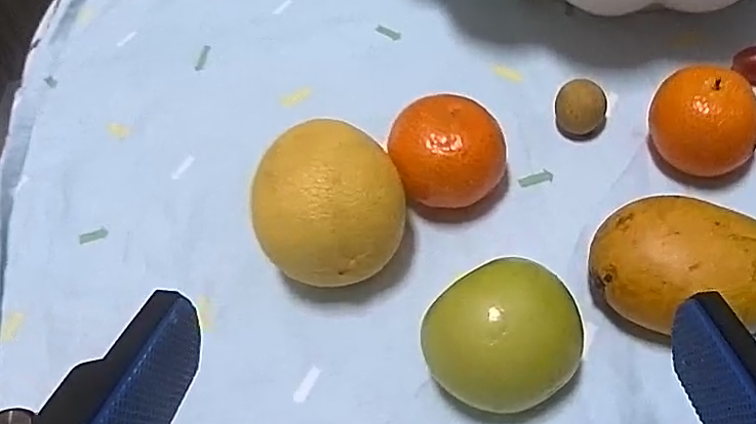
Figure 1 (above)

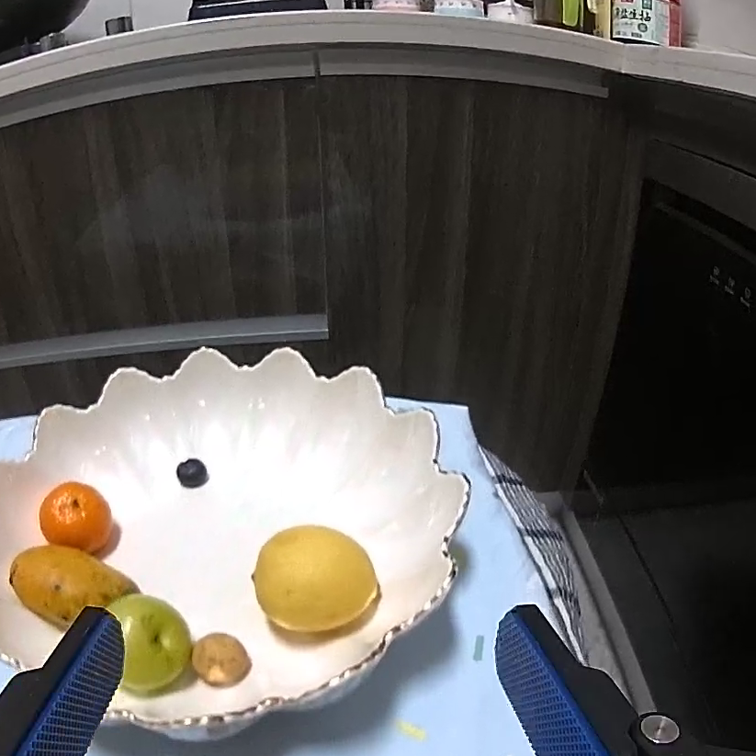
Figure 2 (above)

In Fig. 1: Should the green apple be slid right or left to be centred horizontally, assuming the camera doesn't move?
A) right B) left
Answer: B
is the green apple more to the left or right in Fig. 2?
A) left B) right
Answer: A
